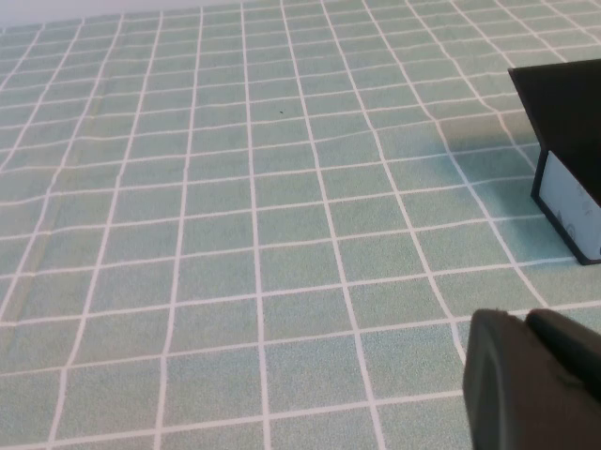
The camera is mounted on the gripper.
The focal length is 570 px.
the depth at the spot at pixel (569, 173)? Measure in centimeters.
around 32.2 centimeters
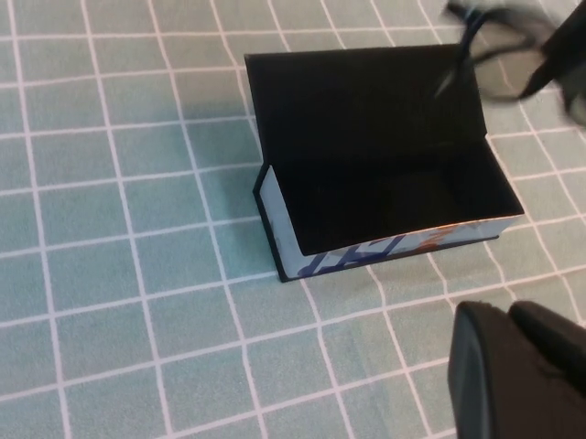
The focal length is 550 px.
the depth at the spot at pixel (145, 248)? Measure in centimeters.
around 33.1 centimeters
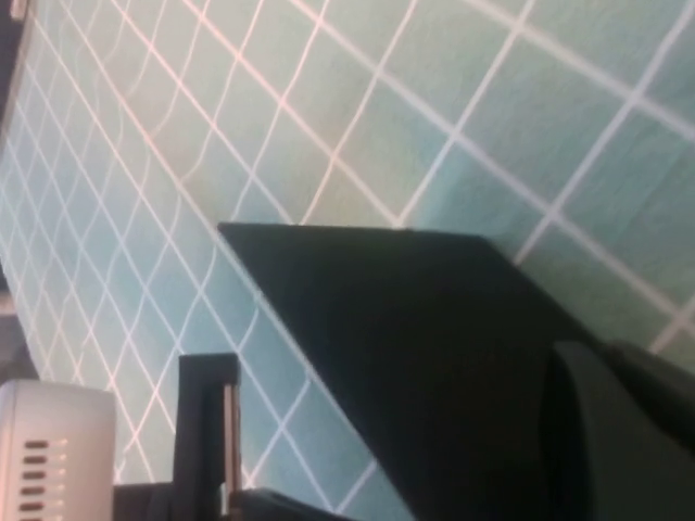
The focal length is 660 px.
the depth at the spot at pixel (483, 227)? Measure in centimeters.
around 22.1 centimeters
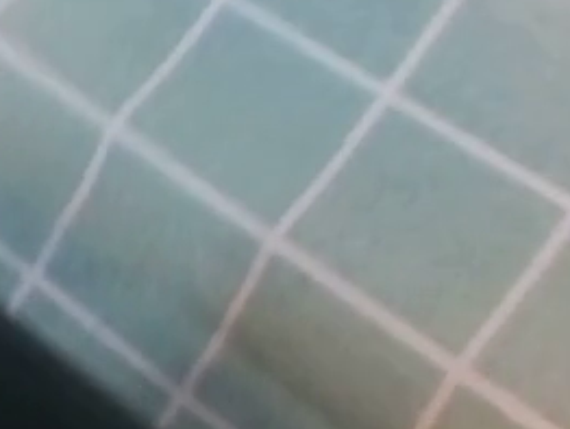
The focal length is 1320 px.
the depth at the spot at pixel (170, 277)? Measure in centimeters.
around 33.1 centimeters
